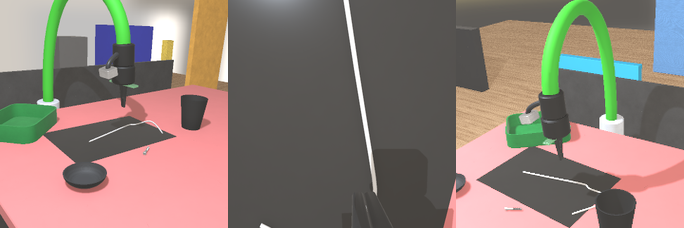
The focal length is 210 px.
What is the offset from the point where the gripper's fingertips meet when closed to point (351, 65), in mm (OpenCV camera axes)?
(-4, -90, 60)

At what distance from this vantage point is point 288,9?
0.551 ft

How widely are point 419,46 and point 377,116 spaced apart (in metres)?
0.070

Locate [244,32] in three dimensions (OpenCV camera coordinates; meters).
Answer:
(-0.080, -0.067, 0.171)

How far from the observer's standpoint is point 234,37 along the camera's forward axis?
171 millimetres

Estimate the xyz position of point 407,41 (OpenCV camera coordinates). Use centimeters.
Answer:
(5.6, -6.2, 17.8)

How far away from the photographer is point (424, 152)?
0.674ft

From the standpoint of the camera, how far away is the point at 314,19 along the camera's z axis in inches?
6.72

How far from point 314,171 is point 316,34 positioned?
127 millimetres

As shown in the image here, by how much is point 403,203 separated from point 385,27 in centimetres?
17.4

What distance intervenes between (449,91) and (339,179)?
0.441 ft

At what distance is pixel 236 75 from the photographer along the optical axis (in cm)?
17.9

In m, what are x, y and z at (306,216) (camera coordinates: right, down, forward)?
(-0.037, 0.106, 0.218)

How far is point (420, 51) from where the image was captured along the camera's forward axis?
181 millimetres

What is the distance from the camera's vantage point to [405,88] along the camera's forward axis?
0.618 feet

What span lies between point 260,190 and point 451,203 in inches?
7.83

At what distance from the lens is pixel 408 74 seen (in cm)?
18.6

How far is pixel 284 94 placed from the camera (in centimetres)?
18.5

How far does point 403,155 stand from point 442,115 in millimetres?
53
